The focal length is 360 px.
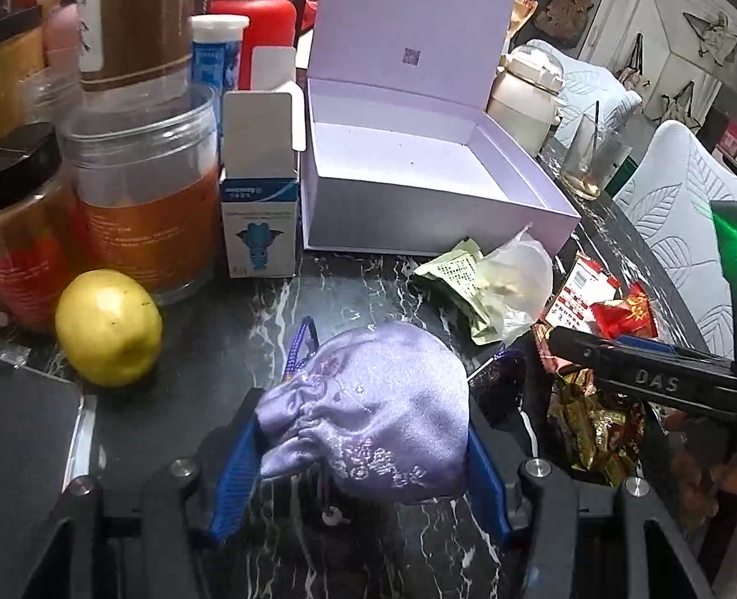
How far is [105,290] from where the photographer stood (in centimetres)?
12.7

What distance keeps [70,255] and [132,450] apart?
10.3 cm

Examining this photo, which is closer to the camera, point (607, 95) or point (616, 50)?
point (607, 95)

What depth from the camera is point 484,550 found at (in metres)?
0.139

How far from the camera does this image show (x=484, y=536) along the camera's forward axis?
14.4 centimetres

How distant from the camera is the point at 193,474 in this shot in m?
0.069

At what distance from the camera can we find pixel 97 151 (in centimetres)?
11.2

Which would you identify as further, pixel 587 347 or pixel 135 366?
pixel 587 347

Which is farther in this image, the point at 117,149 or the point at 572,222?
the point at 572,222

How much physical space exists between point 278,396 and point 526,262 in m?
0.177

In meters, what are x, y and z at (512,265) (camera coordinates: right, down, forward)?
(0.089, -0.021, 0.211)

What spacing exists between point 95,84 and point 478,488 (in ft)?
0.678

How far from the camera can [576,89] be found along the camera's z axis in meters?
0.642

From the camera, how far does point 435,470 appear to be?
0.287 feet

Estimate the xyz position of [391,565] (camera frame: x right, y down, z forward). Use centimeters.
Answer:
(1.1, 11.8, 12.9)

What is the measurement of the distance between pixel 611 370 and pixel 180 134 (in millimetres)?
224

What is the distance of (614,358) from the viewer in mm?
141
